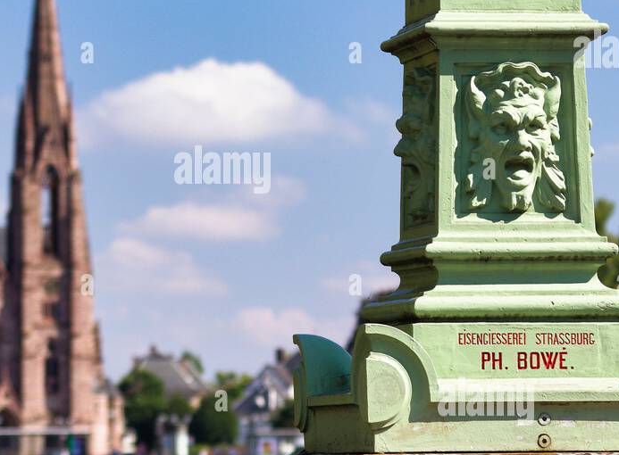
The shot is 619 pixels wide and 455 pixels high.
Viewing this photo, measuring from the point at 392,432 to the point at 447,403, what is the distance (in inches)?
8.2

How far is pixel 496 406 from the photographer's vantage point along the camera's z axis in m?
6.51

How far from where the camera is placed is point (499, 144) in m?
6.73

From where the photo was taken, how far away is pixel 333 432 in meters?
6.86

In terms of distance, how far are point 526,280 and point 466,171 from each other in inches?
17.1

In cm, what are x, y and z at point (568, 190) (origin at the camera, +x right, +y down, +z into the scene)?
(91, -13, 684)

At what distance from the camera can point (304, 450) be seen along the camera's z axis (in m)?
7.39

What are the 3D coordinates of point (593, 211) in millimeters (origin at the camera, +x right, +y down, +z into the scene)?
(976, -54, 6683)

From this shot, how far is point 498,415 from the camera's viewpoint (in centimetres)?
650

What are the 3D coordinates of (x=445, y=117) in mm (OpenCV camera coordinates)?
(472, -384, 6732)

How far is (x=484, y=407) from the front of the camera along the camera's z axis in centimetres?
650

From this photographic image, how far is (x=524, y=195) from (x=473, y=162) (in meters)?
0.21

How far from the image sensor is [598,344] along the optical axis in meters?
6.72

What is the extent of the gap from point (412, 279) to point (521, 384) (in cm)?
60

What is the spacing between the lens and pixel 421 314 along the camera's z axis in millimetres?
6620

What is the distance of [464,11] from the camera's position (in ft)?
22.5

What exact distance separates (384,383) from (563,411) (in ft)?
2.07

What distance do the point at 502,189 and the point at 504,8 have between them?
0.66m
